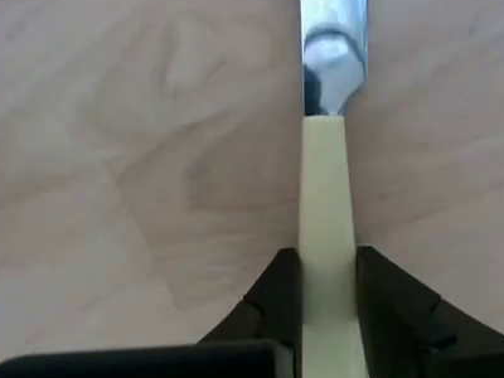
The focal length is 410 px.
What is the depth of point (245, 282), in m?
0.118
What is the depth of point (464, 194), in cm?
11.1
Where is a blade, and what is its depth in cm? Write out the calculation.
Pixel: (333, 11)
Edges: (301, 37), (367, 37)
Size in pixels = 367 − 301 = 66 px
True size ≈ 1.6 cm
Depth = focal length × true size ÷ size in pixels = 410 × 1.6 ÷ 66 = 9.9 cm
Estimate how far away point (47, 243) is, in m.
0.119
